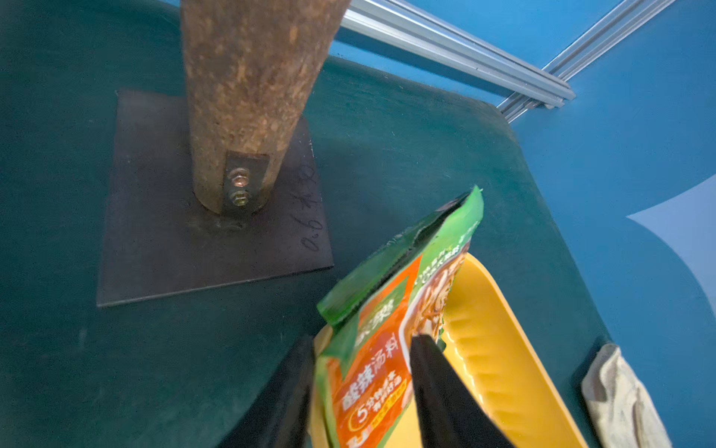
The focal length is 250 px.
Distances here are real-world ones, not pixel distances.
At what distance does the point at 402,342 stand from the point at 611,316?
48.5 centimetres

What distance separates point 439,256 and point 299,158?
16.1cm

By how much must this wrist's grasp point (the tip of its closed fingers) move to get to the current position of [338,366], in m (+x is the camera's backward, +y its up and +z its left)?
(-0.005, -0.007, 0.009)

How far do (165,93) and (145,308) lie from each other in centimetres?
15.9

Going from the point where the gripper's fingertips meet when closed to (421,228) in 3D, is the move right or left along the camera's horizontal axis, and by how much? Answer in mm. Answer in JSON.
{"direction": "right", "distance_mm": 33}

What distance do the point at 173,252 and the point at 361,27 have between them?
28.2cm

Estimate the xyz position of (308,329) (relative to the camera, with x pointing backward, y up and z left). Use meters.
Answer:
(-0.186, -0.082, 0.037)

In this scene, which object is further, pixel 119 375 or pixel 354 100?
pixel 354 100

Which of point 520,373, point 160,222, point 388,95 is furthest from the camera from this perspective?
point 388,95

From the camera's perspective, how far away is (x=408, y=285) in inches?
4.82

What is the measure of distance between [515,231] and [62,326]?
45.1cm

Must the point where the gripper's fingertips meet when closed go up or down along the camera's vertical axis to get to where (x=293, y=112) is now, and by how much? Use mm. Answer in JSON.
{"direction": "up", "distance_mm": 95}

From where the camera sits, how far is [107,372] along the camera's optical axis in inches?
5.22

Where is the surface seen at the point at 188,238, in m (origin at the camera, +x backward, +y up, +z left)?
(-0.172, -0.018, 0.117)

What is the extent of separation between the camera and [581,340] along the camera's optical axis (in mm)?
336

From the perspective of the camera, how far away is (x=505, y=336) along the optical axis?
202 mm

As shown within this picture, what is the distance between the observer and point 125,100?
0.19 meters

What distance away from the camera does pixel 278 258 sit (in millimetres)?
195

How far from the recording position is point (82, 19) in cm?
19.8

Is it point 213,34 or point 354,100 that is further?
point 354,100

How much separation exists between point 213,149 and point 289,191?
0.10m

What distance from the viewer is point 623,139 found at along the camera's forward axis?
16.07 inches

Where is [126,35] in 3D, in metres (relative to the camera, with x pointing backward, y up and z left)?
(-0.209, 0.137, 0.195)

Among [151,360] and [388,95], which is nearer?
[151,360]

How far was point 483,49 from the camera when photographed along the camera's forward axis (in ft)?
1.22

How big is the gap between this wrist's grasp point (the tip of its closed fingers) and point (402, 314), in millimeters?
39

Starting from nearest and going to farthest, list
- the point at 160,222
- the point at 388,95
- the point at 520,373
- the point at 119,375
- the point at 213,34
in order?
the point at 213,34 < the point at 119,375 < the point at 160,222 < the point at 520,373 < the point at 388,95
